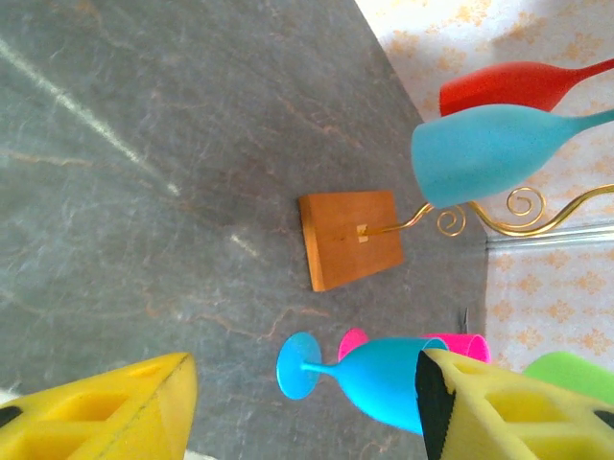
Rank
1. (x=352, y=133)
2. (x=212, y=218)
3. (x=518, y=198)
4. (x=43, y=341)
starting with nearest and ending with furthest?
(x=43, y=341), (x=212, y=218), (x=352, y=133), (x=518, y=198)

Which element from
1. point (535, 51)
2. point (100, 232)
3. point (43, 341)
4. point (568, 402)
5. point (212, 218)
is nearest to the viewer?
point (568, 402)

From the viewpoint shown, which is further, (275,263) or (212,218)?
(275,263)

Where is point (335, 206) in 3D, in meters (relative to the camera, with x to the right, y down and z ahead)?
(0.043, -0.032, 0.498)

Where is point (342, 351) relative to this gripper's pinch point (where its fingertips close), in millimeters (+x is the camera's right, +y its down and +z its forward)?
(53, 126, 409)

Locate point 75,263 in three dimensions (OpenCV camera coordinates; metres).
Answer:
(-0.171, 0.024, 0.281)

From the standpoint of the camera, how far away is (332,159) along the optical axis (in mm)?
541

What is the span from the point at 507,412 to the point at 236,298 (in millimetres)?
336

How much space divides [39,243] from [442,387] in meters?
0.287

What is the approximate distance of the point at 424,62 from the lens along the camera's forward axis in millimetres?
712

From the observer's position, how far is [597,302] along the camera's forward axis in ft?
2.755

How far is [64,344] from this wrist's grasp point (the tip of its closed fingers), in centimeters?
25.1

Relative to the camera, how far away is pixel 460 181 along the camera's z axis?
12.27 inches

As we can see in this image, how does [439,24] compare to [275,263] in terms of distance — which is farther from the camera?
[439,24]

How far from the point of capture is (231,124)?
1.347 feet

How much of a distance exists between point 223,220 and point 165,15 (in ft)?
0.682

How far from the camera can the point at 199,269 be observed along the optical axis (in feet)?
1.176

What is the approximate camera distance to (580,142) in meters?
0.747

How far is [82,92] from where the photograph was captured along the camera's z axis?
0.299 m

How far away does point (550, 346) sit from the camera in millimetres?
847

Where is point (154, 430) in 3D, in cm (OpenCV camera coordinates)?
(-2.9, 3.9, 7.3)

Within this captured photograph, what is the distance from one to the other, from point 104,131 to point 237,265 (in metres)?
0.174

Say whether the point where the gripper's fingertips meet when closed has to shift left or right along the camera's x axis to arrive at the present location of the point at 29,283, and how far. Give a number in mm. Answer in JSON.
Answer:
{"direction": "left", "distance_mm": 190}

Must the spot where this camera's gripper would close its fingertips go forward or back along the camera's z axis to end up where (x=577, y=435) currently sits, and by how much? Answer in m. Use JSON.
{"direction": "back", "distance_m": 0.037}

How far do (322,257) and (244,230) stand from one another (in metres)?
0.112

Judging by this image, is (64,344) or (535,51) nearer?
(64,344)

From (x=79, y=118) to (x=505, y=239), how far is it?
1.043 meters
